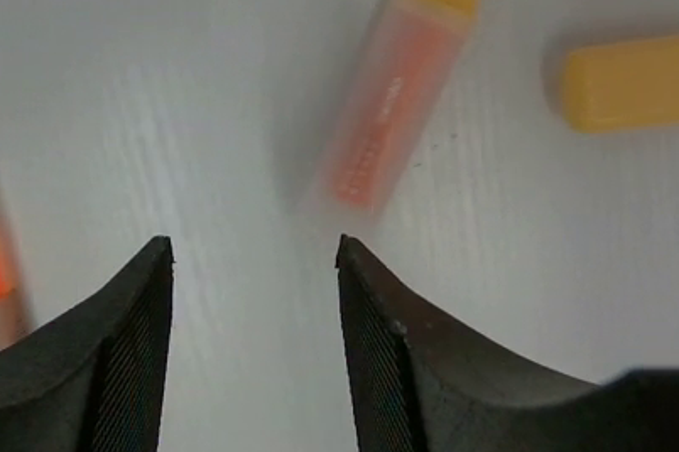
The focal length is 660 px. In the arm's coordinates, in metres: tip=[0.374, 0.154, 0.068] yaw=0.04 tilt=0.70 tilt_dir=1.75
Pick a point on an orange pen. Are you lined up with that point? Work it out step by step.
Orange pen: at (424, 26)
Spot straight below the gripper: (277, 195)
Offset right in the picture ≈ 0.042 m
Offset up in the picture ≈ 0.052 m
Picture right, in the arm's axes = (cos(yaw), sin(yaw)) = (cos(0.04), sin(0.04)) = (0.999, 0.040)
Picture up, in the arm's axes = (-sin(yaw), cos(yaw)) = (-0.040, 0.999)
Move = offset right * picture right + offset up * picture up = 0.042 * (0.999, 0.040) + 0.052 * (-0.040, 0.999) = (0.040, 0.054) m
Target = tip + move = (0.374, 0.154) + (0.040, 0.054) = (0.414, 0.208) m
Distance to move = sqrt(0.040^2 + 0.054^2) = 0.067 m
Lined up (within 0.02 m)? 0.067 >= 0.02, so no
